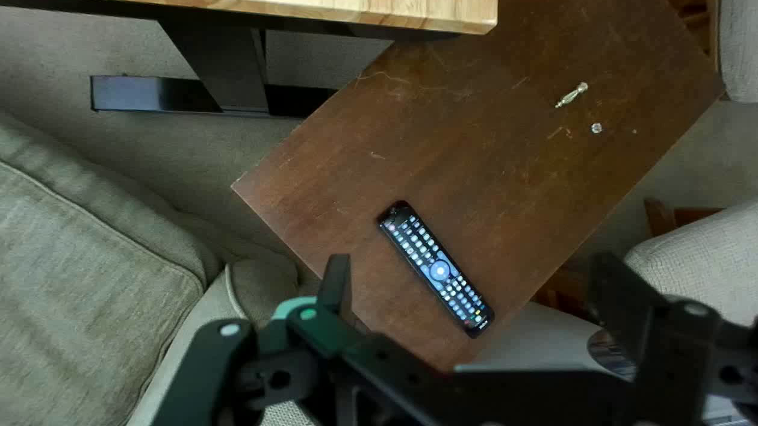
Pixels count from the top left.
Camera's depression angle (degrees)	78
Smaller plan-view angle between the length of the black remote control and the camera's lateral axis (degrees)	50
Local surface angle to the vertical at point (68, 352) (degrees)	86
